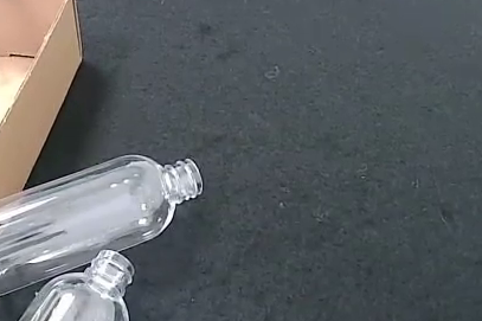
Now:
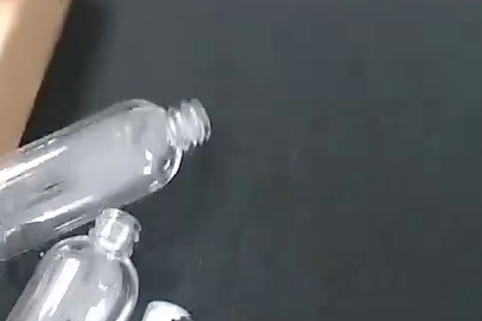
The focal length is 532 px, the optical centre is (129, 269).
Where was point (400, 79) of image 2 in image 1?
[378, 153]
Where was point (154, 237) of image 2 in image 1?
[145, 283]
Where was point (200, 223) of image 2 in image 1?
[190, 271]
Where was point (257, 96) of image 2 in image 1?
[247, 160]
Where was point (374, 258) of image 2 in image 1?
[352, 312]
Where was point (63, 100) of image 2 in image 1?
[67, 153]
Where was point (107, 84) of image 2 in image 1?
[109, 142]
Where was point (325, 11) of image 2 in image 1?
[311, 89]
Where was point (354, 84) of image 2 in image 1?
[336, 154]
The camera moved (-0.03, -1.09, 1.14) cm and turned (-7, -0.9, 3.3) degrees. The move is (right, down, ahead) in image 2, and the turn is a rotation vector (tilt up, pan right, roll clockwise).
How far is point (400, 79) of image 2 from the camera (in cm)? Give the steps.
Match in image 1: (378, 153)
Lens distortion: small
Corrected for the turn = (378, 153) rotated by (7, 0.9, -3.3) degrees = (388, 66)
Parallax in y = 66 − 79 = -13 px
Pixels from centre = 66 − 269 = -203 px
Depth = (focal length × move down − pixels from centre × move ahead) ÷ parallax = (532 × (-1.09) − (-203) × 1.14) ÷ (-13) = (-579.88 − (-231.42)) ÷ (-13) = -348.46 ÷ (-13) = 26.8 cm
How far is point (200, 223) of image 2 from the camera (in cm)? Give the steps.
Match in image 1: (190, 271)
Lens distortion: small
Corrected for the turn = (190, 271) rotated by (7, 0.9, -3.3) degrees = (197, 202)
Parallax in y = 202 − 223 = -21 px
Pixels from centre = 202 − 269 = -67 px
Depth = (focal length × move down − pixels from centre × move ahead) ÷ parallax = (532 × (-1.09) − (-67) × 1.14) ÷ (-21) = (-579.88 − (-76.38)) ÷ (-21) = -503.5 ÷ (-21) = 24.0 cm
